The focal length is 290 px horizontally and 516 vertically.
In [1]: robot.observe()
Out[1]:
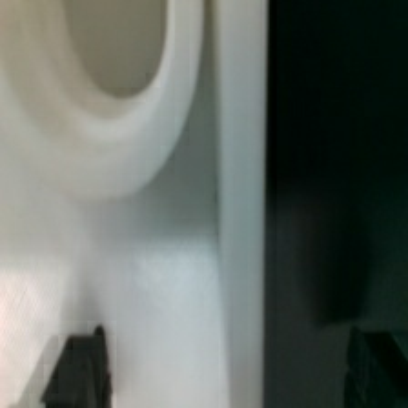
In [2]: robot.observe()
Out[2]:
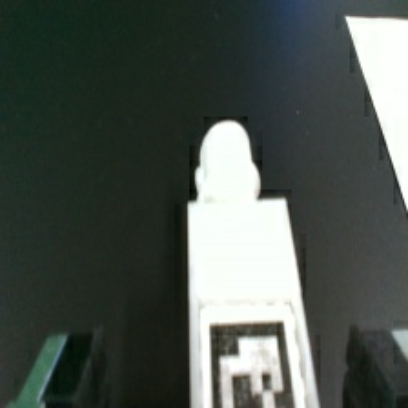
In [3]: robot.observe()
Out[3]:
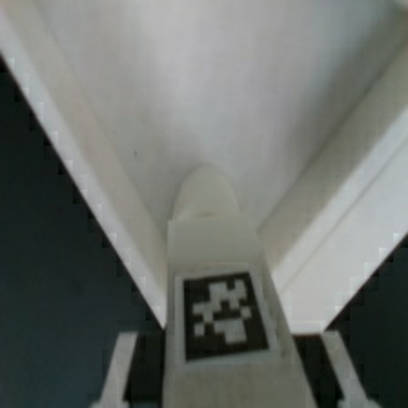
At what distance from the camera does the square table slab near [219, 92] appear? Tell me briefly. That's 132 millimetres.
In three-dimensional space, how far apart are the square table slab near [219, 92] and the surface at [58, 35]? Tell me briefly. The distance is about 71 millimetres.
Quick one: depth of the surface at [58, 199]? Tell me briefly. It's roughly 139 millimetres from the lens.
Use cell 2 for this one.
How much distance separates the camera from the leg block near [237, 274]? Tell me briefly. Roughly 78 millimetres from the viewpoint.
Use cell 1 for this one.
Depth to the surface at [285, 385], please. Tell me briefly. It's roughly 101 millimetres from the lens.
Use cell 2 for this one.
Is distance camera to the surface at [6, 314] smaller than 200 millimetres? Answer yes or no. yes
